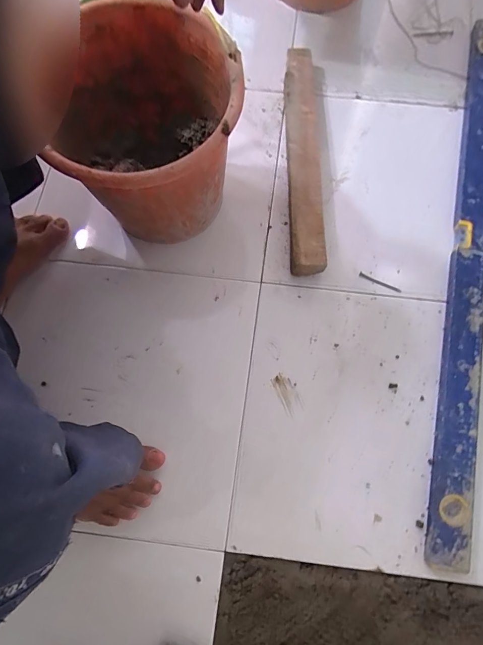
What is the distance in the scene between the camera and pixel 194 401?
519 millimetres

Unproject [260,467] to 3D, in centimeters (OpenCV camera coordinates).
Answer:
(2.8, 21.0, 48.0)

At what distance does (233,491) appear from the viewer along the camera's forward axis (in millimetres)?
465

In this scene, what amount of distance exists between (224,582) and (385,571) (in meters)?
0.212

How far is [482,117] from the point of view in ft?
2.240

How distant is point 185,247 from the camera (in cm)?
62.0

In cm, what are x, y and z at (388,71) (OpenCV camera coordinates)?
(28.5, -46.9, 75.7)

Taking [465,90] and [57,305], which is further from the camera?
[465,90]

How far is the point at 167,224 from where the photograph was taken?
0.564 metres

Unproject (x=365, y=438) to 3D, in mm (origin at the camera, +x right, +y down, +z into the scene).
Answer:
(178, 169, 480)

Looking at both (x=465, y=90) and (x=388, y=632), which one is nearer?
(x=388, y=632)

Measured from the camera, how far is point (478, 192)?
61.4 centimetres

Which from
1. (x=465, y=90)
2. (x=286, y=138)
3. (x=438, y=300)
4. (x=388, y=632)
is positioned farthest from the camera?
(x=465, y=90)

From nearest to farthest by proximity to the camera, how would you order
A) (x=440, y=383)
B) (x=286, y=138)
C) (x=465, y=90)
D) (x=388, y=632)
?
1. (x=388, y=632)
2. (x=440, y=383)
3. (x=286, y=138)
4. (x=465, y=90)

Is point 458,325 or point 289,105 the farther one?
point 289,105

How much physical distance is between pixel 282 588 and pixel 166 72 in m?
0.745

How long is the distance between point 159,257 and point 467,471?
1.835 feet

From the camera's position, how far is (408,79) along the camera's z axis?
75.6 cm

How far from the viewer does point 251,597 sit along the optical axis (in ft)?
1.339

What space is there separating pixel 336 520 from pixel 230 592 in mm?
167

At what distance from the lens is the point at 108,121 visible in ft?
2.047

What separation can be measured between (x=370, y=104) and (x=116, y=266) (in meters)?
0.553

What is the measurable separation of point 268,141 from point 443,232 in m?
0.345
